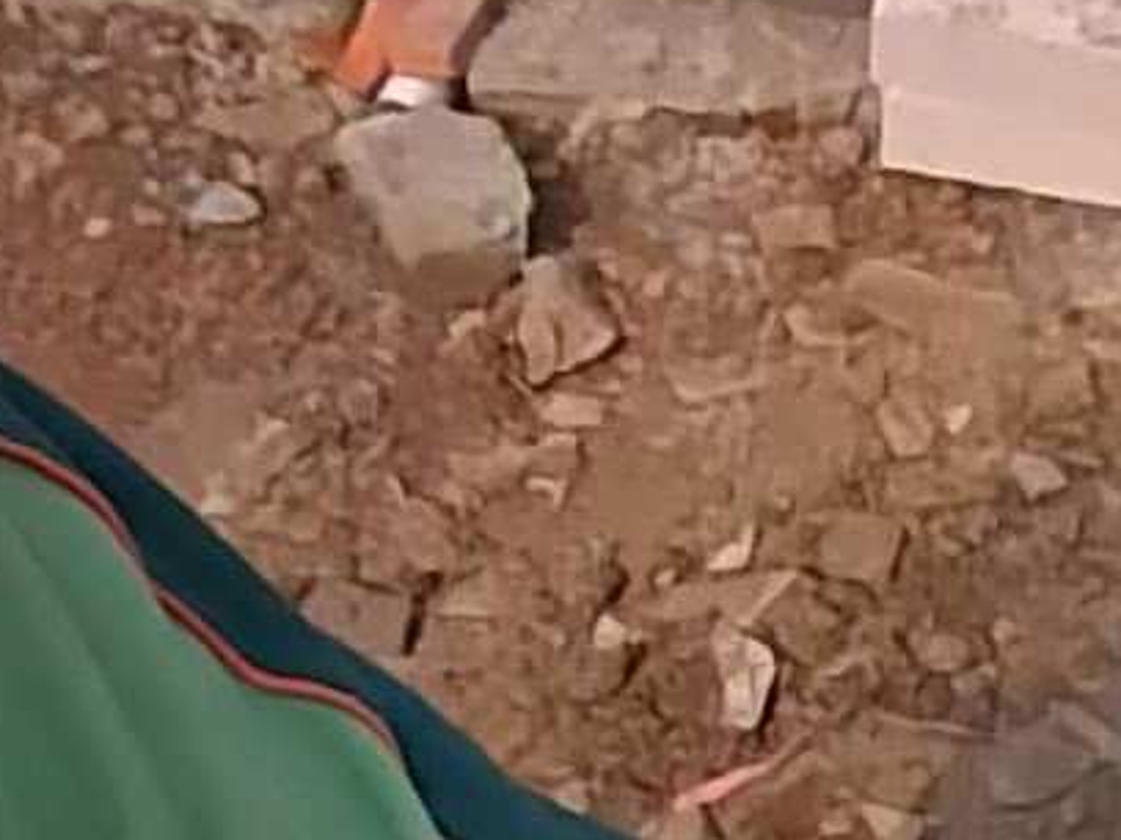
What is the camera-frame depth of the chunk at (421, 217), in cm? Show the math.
Edge pixels: (345, 184), (531, 185)
Physical size parallel to the image plane: about 17.0 cm
Size in the image = sqrt((531 - 345)^2 + (185 - 184)^2) = 186 px
Focal length: about 1970 px
Distance from the camera = focal length * physical size / size in the image = 1970 * 17.0 / 186 = 180.1 cm
